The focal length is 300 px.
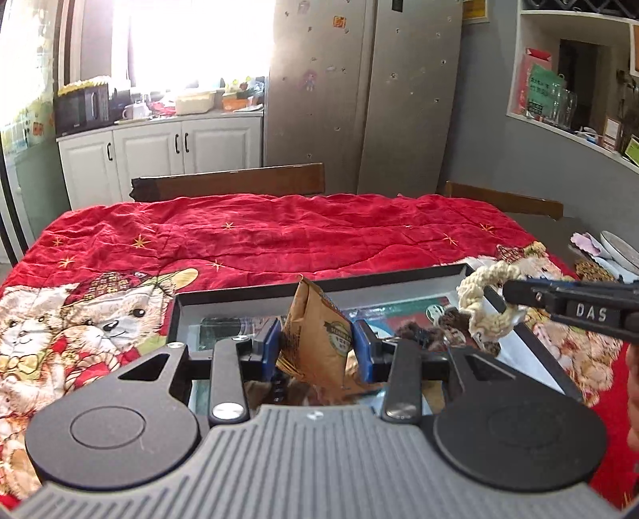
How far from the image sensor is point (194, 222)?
0.427 m

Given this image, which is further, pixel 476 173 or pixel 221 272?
pixel 476 173

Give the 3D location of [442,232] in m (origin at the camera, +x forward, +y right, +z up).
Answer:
(0.467, 0.211, 0.036)

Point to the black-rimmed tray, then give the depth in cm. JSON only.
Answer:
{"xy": [360, 280], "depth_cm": 29.2}

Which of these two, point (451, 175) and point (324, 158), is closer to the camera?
point (324, 158)

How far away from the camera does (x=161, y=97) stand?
155.8 cm

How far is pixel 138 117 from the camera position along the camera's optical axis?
1.389 meters

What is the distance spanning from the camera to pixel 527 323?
28.6 cm

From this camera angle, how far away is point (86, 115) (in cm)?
123.2

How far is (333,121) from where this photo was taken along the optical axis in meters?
1.233

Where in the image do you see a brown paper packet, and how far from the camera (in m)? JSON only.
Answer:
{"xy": [316, 339], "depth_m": 0.135}

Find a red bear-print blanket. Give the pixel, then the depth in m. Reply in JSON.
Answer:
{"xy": [280, 236], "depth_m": 0.405}

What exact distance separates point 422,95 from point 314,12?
0.637 metres

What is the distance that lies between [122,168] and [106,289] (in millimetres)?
1572

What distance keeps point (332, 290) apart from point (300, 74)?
1135 millimetres

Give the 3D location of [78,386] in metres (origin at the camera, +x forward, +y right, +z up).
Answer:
(0.180, -0.211, -0.118)

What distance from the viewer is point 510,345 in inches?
9.75

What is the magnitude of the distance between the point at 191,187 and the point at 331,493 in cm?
68.9

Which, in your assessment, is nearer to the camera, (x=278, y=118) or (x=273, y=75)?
(x=273, y=75)

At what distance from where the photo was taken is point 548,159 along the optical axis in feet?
2.747
